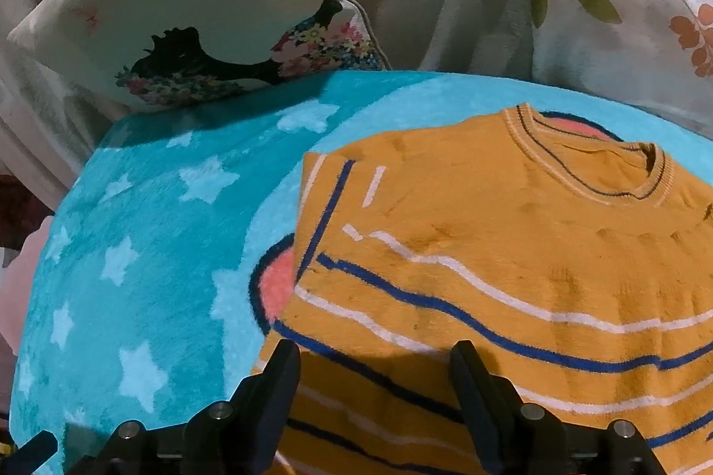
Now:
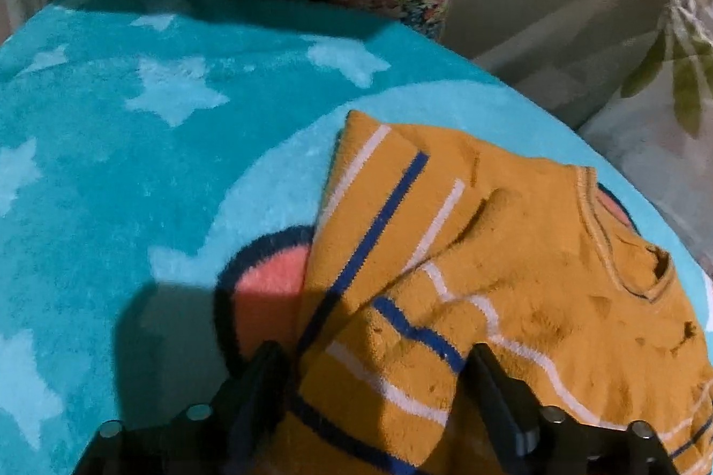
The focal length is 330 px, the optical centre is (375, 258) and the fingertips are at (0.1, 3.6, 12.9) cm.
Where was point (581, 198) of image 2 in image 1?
[516, 133]
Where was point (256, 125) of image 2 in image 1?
[260, 184]
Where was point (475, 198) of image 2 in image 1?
[400, 173]
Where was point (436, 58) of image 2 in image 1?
[377, 83]
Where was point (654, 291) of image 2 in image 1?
[645, 186]
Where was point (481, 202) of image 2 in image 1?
[406, 174]
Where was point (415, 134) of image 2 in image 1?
[355, 148]
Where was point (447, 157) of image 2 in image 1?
[379, 154]
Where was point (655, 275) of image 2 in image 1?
[647, 171]
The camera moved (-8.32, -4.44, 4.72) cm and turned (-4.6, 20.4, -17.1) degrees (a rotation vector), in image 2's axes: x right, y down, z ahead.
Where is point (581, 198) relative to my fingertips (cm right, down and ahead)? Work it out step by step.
In image 1: (516, 133)
Lens distortion: too large to triangulate
Depth ≈ 17.7 cm
Right of the camera ≈ 13.1 cm
Down from the camera ≈ -3.8 cm
Offset = (right, down, depth) − fingertips = (13.1, -3.8, 17.7) − (0.1, 3.6, 12.9) = (13.0, -7.4, 4.8) cm
Would the fingertips close on that exact spot? no
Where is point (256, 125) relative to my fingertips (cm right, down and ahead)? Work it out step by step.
In image 1: (260, 184)
Lens distortion: large, but it has little effect on this depth
With the camera's turn undone = (260, 184) rotated by (4.6, -20.4, 17.1) degrees = (139, 78)
Shift in x = 139 − 256 = -117 px
Pixels from centre = 139 − 375 = -236 px
Depth = (focal length × move right − pixels from centre × move ahead) / shift = (330 × (-8.32) − (-236) × 4.72) / (-117) = (-2745.6 − (-1113.92)) / (-117) = -1631.68 / (-117) = 13.9 cm
Right of the camera ≈ -5.6 cm
Down from the camera ≈ -6.4 cm
Offset = (right, down, depth) − fingertips = (-5.6, -6.4, 13.9) − (0.1, 3.6, 12.9) = (-5.7, -10.0, 1.0) cm
Would the fingertips close on that exact spot? no
